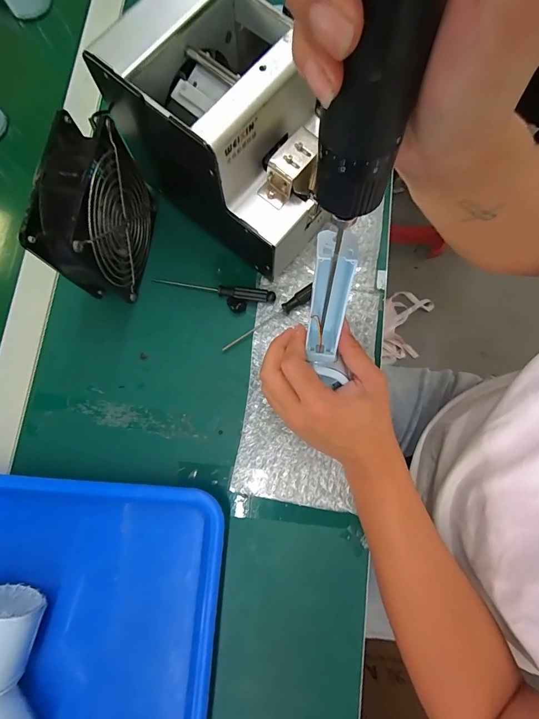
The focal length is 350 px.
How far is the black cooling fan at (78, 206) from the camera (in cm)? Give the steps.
Edges: (108, 114), (65, 278)
Actual span across the line of sight ≈ 15.4 cm
Span in pixels = √((108 - 65)² + (278 - 114)²) = 170 px
Depth = focal length · actual span / span in pixels = 350 · 15.4 / 170 = 31.7 cm
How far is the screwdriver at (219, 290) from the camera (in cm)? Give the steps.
Edges: (153, 282), (275, 293)
Actual span across the line of sight ≈ 12.7 cm
Span in pixels = √((275 - 153)² + (293 - 282)²) = 122 px
Depth = focal length · actual span / span in pixels = 350 · 12.7 / 122 = 36.4 cm
